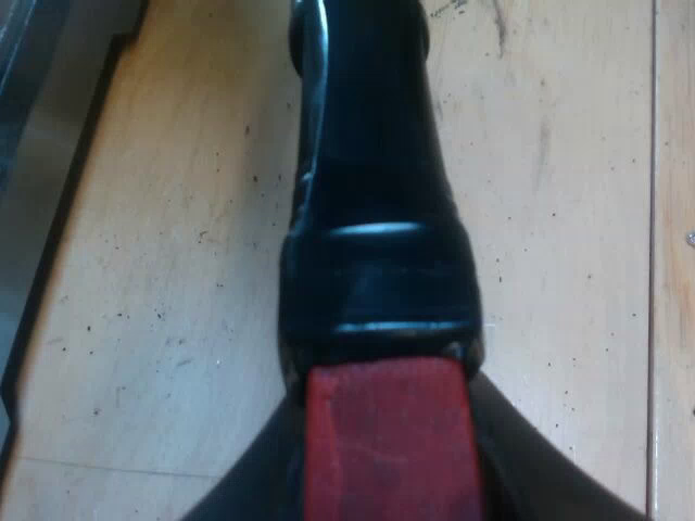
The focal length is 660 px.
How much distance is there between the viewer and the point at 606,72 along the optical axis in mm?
300

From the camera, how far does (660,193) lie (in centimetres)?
27.7

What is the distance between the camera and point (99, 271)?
27.0cm

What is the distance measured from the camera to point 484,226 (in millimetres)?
274

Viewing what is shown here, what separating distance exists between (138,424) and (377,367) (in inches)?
7.32

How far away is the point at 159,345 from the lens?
258mm

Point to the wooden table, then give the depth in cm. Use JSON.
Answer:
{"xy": [163, 271], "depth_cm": 26.9}

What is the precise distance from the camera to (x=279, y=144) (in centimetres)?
29.0

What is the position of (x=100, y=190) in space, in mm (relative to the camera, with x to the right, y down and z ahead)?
(-109, -37, 283)

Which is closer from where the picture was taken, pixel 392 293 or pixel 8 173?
pixel 392 293

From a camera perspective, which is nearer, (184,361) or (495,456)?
(495,456)

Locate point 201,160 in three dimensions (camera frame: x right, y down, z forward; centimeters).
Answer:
(-6.7, -5.1, 28.8)

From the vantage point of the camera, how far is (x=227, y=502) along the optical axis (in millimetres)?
78

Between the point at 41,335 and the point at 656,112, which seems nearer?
the point at 41,335

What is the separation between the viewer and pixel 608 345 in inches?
10.03

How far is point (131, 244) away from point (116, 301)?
0.03 metres

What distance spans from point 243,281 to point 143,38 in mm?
134

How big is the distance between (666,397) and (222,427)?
16.6 centimetres
